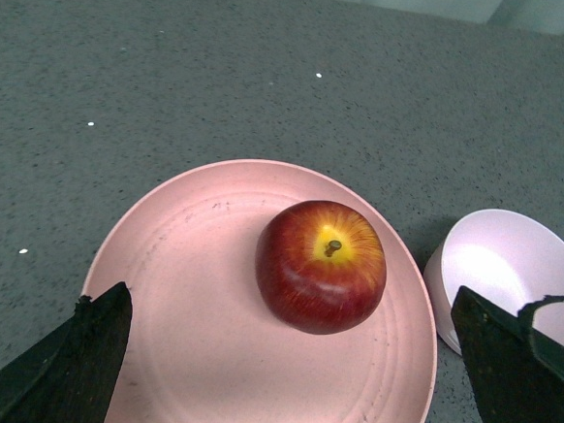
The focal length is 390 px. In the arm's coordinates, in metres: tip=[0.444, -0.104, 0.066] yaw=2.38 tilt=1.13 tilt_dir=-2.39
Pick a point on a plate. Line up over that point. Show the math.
Plate: pixel (218, 377)
Going straight down, the gripper lands at: (229, 406)
Offset right in the picture ≈ -0.008 m
Offset up in the picture ≈ 0.016 m
Picture right, in the arm's axes = (cos(yaw), sin(yaw)) = (cos(2.38), sin(2.38)) = (-0.724, 0.690)
Picture up, in the arm's axes = (-sin(yaw), cos(yaw)) = (-0.690, -0.724)
Move = offset right · picture right + offset up · picture up = -0.008 · (-0.724, 0.690) + 0.016 · (-0.690, -0.724) = (-0.005, -0.017) m
Target = tip + move = (0.444, -0.104) + (-0.005, -0.017) = (0.439, -0.121) m
Distance to move = √((-0.005)² + (-0.017)²) = 0.018 m
Lined up already (within 0.02 m)? 0.018 < 0.02, so yes
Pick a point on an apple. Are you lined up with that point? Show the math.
Apple: pixel (322, 271)
Going straight down, the gripper lands at: (229, 406)
Offset right in the picture ≈ 0.039 m
Offset up in the picture ≈ 0.055 m
Picture right, in the arm's axes = (cos(yaw), sin(yaw)) = (cos(2.38), sin(2.38)) = (-0.724, 0.690)
Picture up, in the arm's axes = (-sin(yaw), cos(yaw)) = (-0.690, -0.724)
Move = offset right · picture right + offset up · picture up = 0.039 · (-0.724, 0.690) + 0.055 · (-0.690, -0.724) = (-0.066, -0.013) m
Target = tip + move = (0.444, -0.104) + (-0.066, -0.013) = (0.378, -0.117) m
Distance to move = √((-0.066)² + (-0.013)²) = 0.067 m
Lined up (within 0.02 m)? 0.067 ≥ 0.02, so no
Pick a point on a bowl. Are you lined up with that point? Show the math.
Bowl: pixel (500, 253)
Going straight down, the gripper lands at: (229, 406)
Offset right in the picture ≈ 0.211 m
Offset up in the picture ≈ 0.117 m
Picture right, in the arm's axes = (cos(yaw), sin(yaw)) = (cos(2.38), sin(2.38)) = (-0.724, 0.690)
Picture up, in the arm's axes = (-sin(yaw), cos(yaw)) = (-0.690, -0.724)
Move = offset right · picture right + offset up · picture up = 0.211 · (-0.724, 0.690) + 0.117 · (-0.690, -0.724) = (-0.233, 0.061) m
Target = tip + move = (0.444, -0.104) + (-0.233, 0.061) = (0.211, -0.043) m
Distance to move = √((-0.233)² + 0.061²) = 0.241 m
Lined up (within 0.02 m)? 0.241 ≥ 0.02, so no
